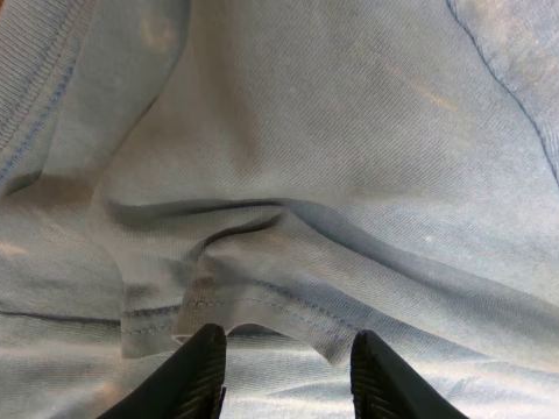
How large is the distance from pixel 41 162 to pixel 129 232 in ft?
0.112

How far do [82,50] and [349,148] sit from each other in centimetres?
7.9

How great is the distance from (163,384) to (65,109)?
3.41 inches

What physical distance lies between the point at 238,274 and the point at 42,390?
0.099 meters

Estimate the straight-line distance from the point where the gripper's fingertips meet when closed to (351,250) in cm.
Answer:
3.9

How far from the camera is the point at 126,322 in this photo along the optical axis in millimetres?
133

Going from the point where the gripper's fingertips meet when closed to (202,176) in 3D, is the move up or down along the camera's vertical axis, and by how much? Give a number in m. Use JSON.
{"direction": "up", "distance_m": 0.043}

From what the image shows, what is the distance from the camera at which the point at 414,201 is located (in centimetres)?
10.9

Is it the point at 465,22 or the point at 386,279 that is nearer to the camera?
the point at 465,22

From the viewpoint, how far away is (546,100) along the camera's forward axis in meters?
0.098

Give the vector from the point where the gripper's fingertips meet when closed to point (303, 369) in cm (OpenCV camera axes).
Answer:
(0.7, 2.7, 4.7)

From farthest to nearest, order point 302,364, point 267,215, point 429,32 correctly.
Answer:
1. point 302,364
2. point 267,215
3. point 429,32

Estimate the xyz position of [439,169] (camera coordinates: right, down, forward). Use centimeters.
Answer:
(4.4, -1.1, 10.3)

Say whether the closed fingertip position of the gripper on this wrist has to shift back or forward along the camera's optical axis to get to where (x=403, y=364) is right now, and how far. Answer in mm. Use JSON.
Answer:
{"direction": "back", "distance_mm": 23}

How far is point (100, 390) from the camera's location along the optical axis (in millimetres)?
150

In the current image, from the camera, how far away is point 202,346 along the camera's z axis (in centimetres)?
8.0

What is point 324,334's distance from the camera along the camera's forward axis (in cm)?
13.1

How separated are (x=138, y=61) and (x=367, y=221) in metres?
0.081

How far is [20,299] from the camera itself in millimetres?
134

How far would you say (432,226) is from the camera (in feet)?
0.376

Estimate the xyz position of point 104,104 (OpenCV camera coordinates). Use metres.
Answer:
(-0.051, -0.031, 0.111)

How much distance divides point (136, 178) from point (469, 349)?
12.9 centimetres

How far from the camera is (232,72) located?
0.323 feet

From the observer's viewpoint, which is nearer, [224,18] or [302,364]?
[224,18]

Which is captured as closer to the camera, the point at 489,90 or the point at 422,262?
the point at 489,90

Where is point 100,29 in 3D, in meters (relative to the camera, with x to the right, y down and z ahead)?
(-0.049, -0.049, 0.104)

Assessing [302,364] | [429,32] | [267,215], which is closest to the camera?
[429,32]
